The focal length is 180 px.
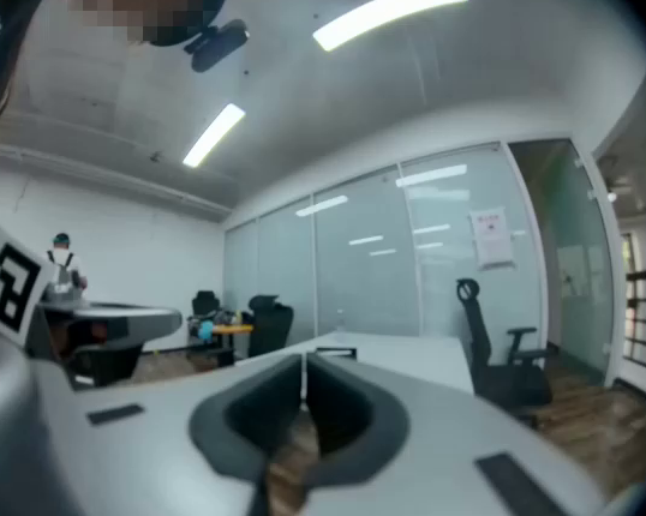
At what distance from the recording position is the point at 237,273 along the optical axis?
2.972m

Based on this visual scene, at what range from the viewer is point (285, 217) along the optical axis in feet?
8.231

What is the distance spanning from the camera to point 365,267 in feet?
5.889

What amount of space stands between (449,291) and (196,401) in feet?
5.695

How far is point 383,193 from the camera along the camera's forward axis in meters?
1.799

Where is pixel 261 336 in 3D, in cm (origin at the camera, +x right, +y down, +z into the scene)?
(-51.6, 66.6, 138.0)

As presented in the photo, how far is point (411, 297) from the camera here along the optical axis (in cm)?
152.2

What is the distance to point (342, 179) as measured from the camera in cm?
205.4

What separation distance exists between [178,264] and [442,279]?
3.926 m

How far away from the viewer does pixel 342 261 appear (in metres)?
1.935

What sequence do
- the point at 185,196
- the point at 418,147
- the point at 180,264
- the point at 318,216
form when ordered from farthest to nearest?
1. the point at 180,264
2. the point at 185,196
3. the point at 318,216
4. the point at 418,147

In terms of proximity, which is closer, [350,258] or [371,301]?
[371,301]

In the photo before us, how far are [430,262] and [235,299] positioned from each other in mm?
2927

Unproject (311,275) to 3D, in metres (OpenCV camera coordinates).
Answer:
(-0.134, 0.206, 2.121)

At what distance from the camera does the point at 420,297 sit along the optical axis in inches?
57.86

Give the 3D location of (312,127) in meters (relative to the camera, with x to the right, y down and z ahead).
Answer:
(-0.118, -1.983, 2.432)

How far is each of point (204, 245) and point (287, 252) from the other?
6.801 feet

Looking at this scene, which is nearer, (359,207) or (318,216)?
(359,207)

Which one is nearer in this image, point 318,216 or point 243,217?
point 318,216

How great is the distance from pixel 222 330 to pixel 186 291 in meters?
1.943

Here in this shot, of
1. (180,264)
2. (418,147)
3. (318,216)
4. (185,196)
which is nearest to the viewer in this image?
(418,147)

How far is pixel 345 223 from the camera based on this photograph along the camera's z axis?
1.986 metres

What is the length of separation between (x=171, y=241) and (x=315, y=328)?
305.1cm
